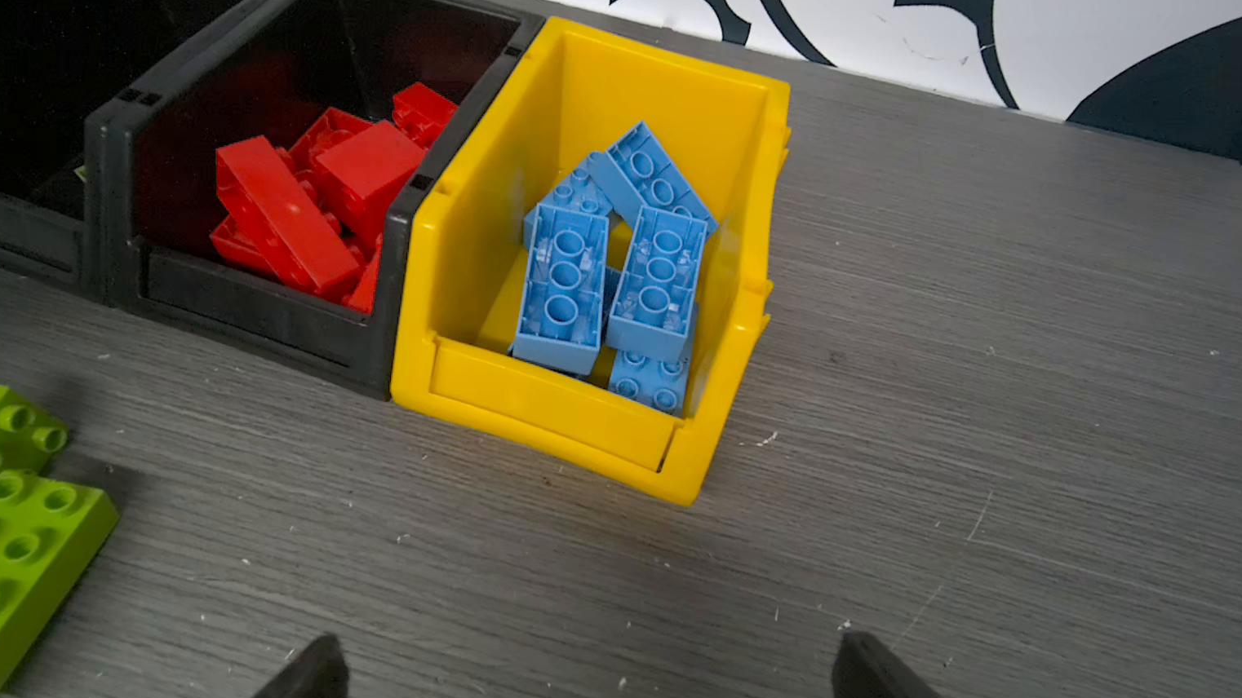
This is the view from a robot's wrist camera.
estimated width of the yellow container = 12.3 cm
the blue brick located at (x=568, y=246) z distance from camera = 23.4 cm
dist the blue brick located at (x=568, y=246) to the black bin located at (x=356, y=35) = 17.5 cm
